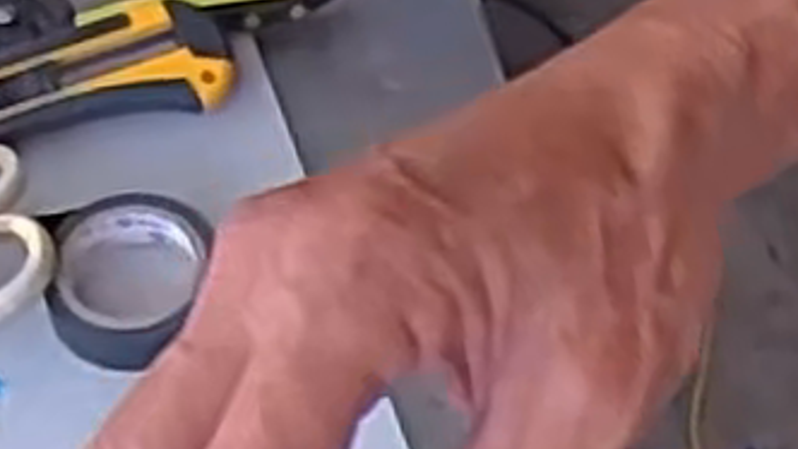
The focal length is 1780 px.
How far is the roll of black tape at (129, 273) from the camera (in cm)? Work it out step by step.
Endpoints: (129, 193), (129, 373)
True size ≈ 5.9 cm
Apparent size = 373 - 193 = 180 px
Distance from the camera = focal length · true size / apparent size = 1780 · 5.9 / 180 = 58.3 cm
